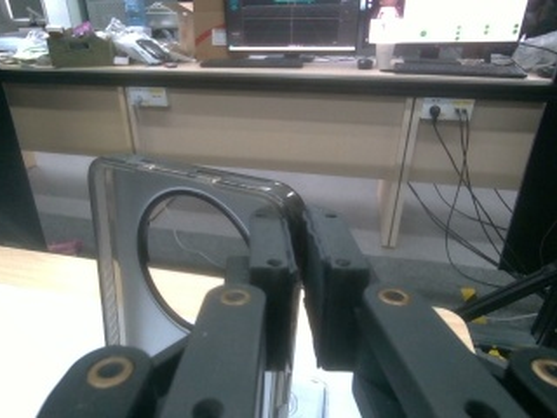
From the camera, how far is the spot at pixel (275, 40) (feet)? Tell me briefly.
Answer: Roughly 6 feet.
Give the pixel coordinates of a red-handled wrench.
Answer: I don't see a red-handled wrench.
Judging from the image, how far is the spot at pixel (143, 140) from the case at (124, 262) (feet)? Tell me briefly.
Answer: Just about 6 feet.
